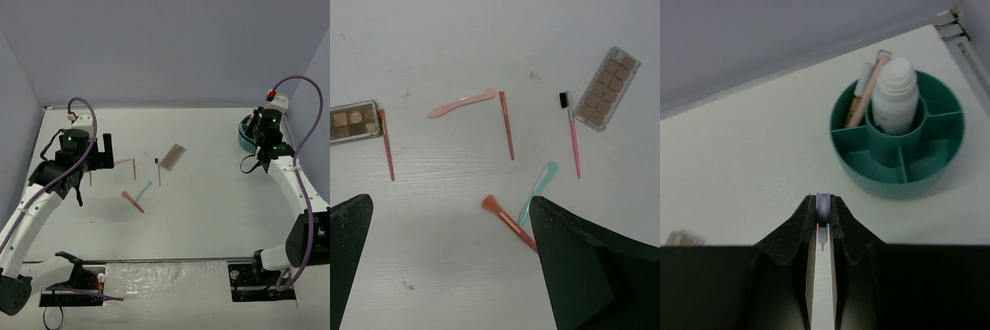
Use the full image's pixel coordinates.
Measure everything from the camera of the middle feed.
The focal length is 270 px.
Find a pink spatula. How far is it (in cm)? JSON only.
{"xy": [462, 105], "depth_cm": 39.3}
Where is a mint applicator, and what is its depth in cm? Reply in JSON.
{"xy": [537, 187], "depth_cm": 39.0}
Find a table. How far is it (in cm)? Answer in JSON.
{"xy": [449, 41], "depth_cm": 40.4}
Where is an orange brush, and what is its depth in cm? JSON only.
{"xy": [506, 220], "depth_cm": 37.7}
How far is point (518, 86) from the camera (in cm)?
40.3
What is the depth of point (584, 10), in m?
0.420
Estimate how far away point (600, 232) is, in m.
0.090
